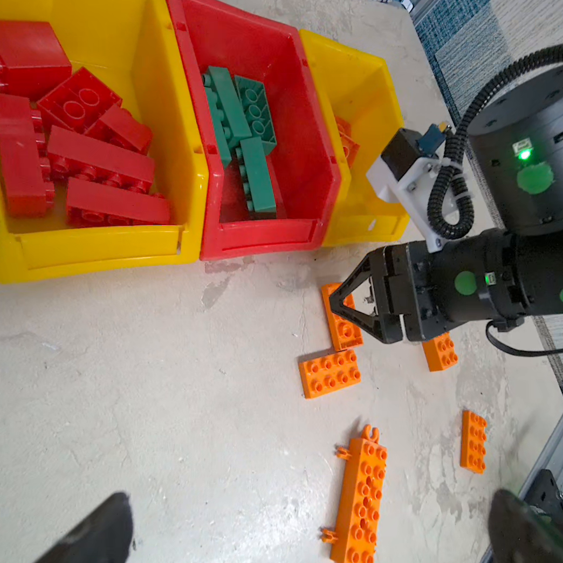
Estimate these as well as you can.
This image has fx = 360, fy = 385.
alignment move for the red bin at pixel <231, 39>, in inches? 2.4 inches left, then 5.3 inches up
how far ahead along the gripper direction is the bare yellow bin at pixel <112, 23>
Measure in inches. 10.1 inches
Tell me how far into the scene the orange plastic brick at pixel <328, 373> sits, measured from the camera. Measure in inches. 13.6 inches
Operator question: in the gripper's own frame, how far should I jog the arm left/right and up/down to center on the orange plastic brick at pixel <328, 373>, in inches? 0.8 inches right, then 5.0 inches down
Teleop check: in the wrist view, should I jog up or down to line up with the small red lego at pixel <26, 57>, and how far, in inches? 4.5 inches up
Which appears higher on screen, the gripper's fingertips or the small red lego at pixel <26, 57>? the small red lego at pixel <26, 57>
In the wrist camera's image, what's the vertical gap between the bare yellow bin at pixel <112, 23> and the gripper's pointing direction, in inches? 5.4 inches up
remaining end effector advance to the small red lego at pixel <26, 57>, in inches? 8.6 inches
